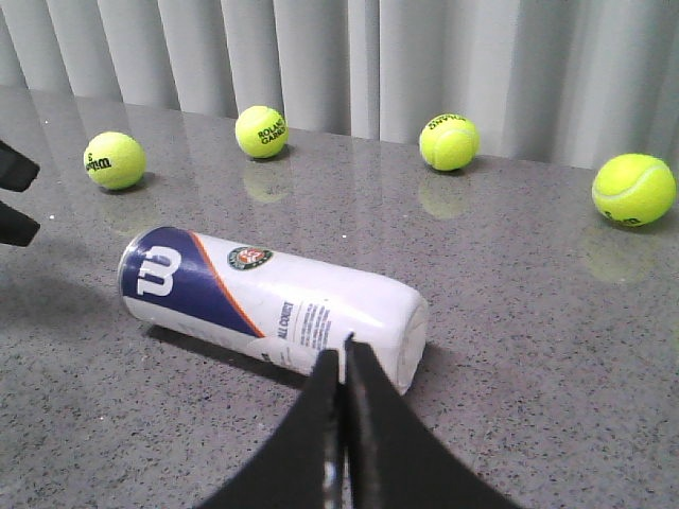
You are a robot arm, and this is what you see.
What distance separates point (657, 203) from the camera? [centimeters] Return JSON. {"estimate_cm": 47.5}
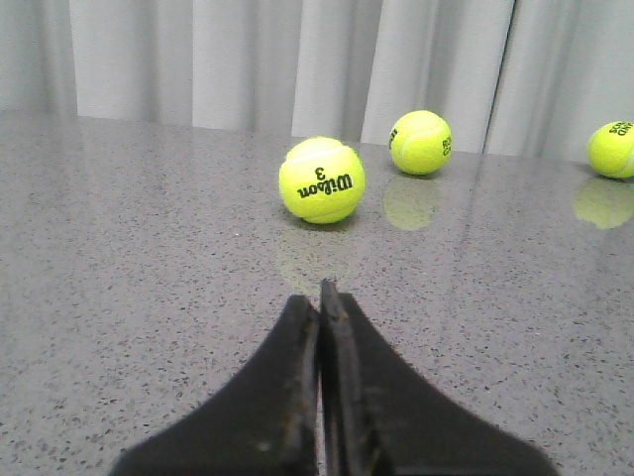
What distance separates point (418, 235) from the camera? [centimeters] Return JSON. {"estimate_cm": 40.3}
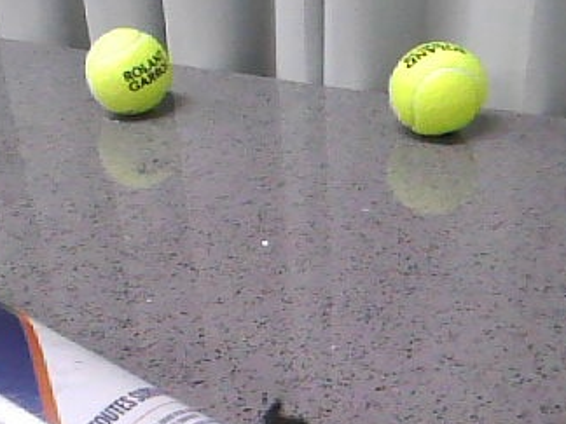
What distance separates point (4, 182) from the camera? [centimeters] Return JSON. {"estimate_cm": 59.5}
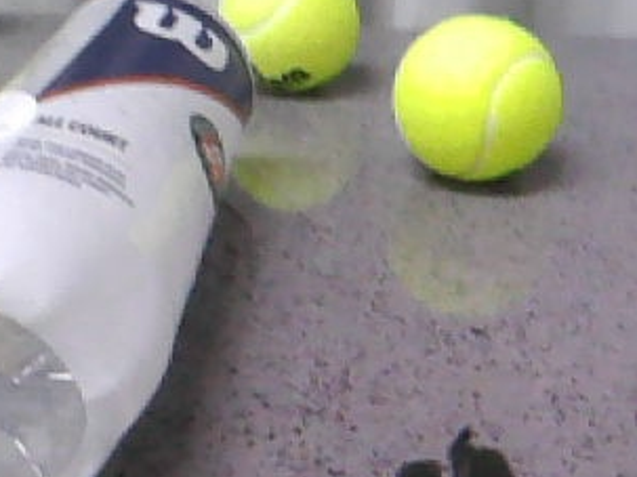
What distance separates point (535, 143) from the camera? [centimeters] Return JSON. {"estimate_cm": 39.8}
